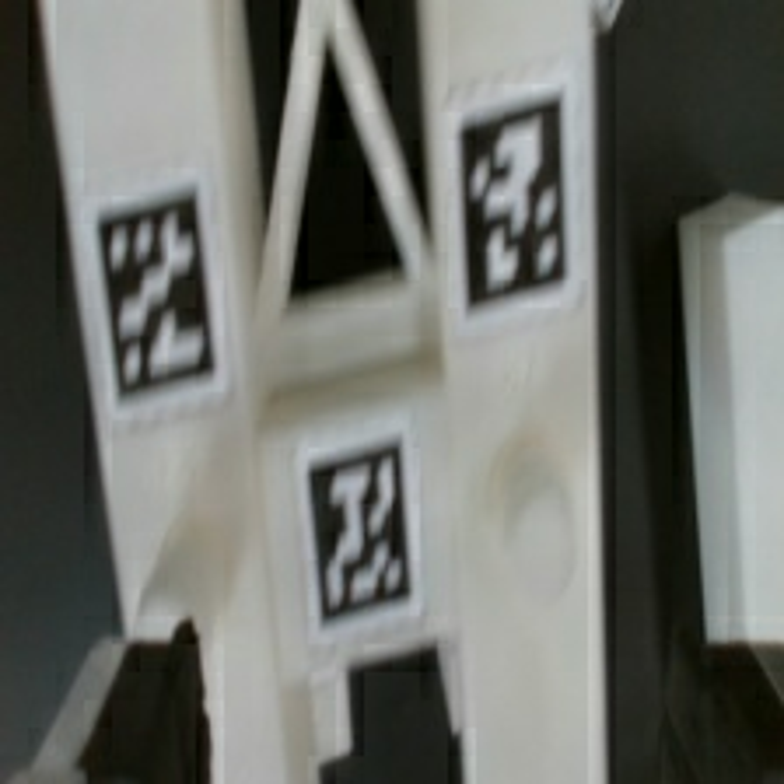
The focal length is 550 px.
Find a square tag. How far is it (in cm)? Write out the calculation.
Pixel: (362, 509)
Edges: (310, 534), (414, 526)
Span in the image = √((414 − 310)² + (534 − 526)²) = 104 px
Actual span ≈ 2.2 cm
Distance = focal length × actual span ÷ span in the image = 550 × 2.2 ÷ 104 = 11.6 cm
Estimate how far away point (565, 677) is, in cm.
12.0
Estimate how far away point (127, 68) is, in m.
0.10
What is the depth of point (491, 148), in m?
0.11
